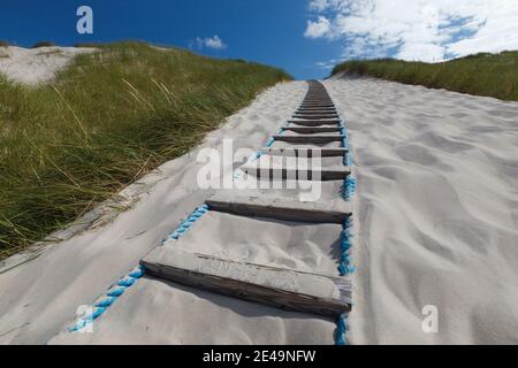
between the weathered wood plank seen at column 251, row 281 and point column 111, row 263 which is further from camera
point column 111, row 263
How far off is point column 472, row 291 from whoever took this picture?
approximately 1.36 m
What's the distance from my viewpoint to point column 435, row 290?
approximately 1.39 m
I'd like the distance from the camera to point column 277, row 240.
approximately 1.83 m
